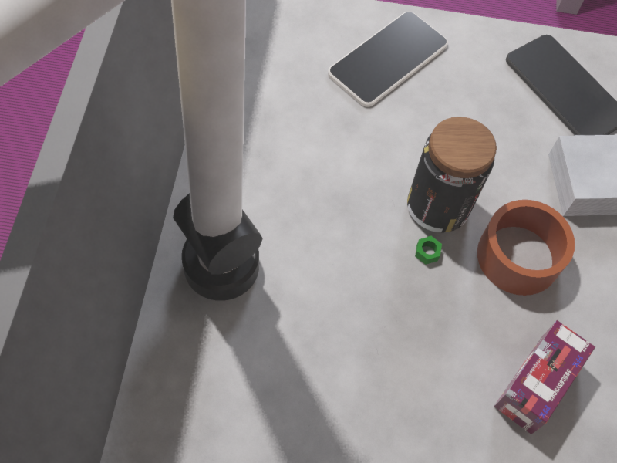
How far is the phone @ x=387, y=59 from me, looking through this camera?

98.1 cm.

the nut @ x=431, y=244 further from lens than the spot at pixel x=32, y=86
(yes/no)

No

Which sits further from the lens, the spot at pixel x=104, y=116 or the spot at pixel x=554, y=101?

The spot at pixel x=554, y=101 is farther.

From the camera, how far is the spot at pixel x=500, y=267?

It's roughly 82.1 cm from the lens.

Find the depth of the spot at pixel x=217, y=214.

Somewhere near 69.5 cm.

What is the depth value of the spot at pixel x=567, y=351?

It's 77.0 cm away.

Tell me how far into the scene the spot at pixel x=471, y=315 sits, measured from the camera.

83.5 cm.

